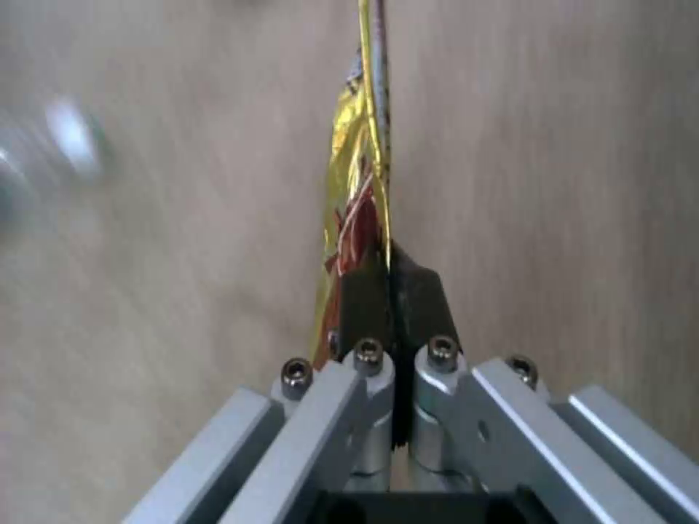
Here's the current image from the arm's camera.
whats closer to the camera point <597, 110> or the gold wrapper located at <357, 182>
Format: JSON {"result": "gold wrapper located at <357, 182>"}
